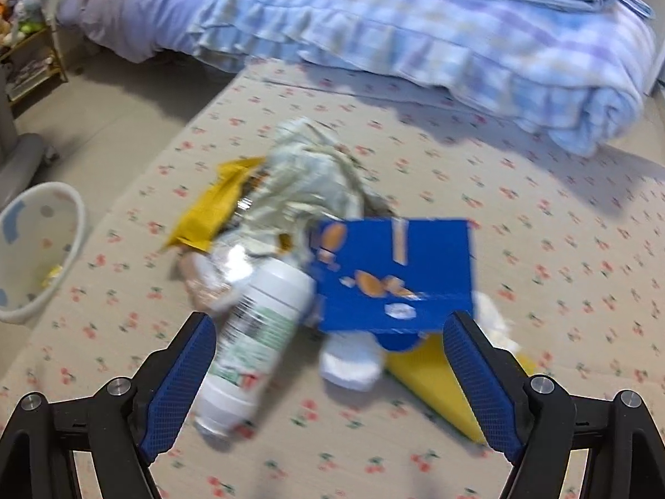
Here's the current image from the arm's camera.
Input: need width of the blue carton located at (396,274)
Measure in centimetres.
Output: ~9.4 centimetres
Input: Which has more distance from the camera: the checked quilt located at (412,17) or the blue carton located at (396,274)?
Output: the checked quilt
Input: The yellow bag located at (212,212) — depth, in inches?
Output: ~9.5 inches
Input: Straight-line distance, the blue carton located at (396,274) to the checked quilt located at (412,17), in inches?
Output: ~11.5 inches
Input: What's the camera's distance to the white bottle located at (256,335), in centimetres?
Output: ~17.9 centimetres
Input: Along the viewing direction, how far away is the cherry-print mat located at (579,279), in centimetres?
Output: ~24.6 centimetres
